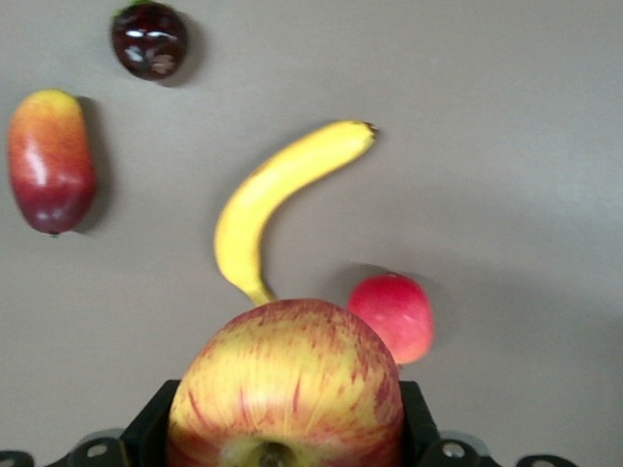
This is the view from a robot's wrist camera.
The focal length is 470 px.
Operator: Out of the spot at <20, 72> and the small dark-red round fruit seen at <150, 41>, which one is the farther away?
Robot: spot at <20, 72>
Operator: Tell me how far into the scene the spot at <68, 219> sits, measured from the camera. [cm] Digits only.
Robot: 40.0
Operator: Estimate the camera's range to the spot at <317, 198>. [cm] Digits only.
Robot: 42.5
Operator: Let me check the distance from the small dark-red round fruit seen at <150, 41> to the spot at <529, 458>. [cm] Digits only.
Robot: 37.1
